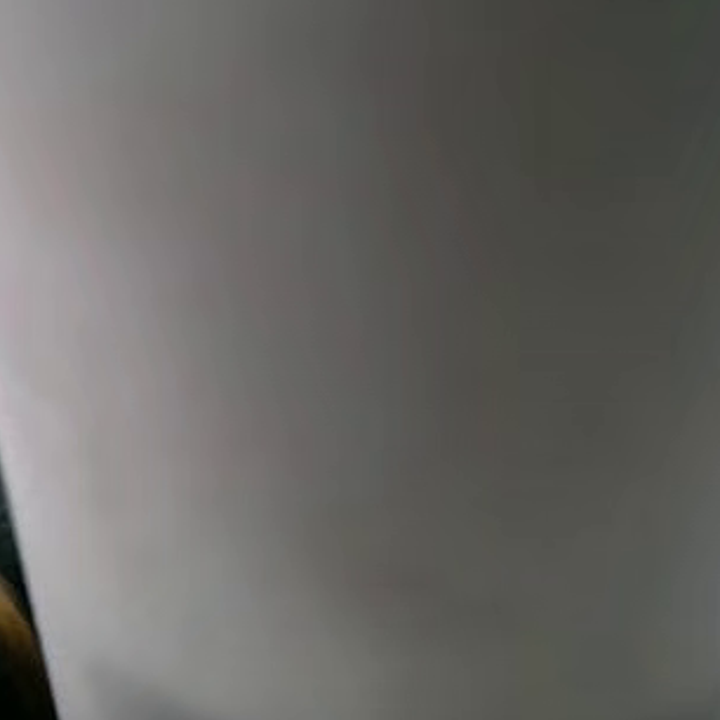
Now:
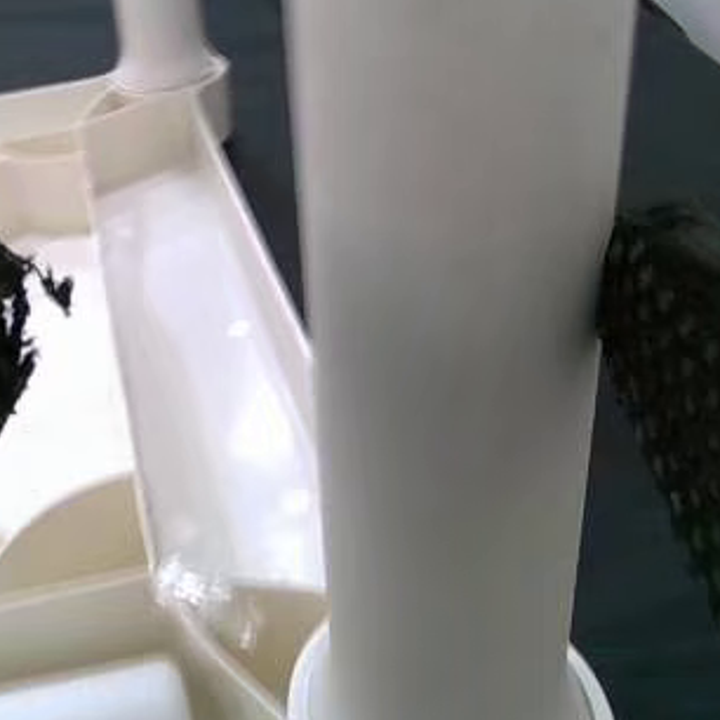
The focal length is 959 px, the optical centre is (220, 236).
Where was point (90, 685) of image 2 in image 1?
out of view
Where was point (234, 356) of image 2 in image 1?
hidden
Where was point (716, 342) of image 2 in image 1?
on the gripper
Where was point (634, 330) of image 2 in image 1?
on the gripper
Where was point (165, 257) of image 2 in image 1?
out of view
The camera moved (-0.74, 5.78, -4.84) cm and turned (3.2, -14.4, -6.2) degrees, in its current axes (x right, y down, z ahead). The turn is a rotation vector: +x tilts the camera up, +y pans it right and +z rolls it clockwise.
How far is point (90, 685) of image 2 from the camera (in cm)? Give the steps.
In image 1: out of view, so can't triangulate
Depth ≈ 17.2 cm
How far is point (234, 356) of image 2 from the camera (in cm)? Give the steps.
In image 1: hidden, so can't triangulate
Depth ≈ 27.8 cm
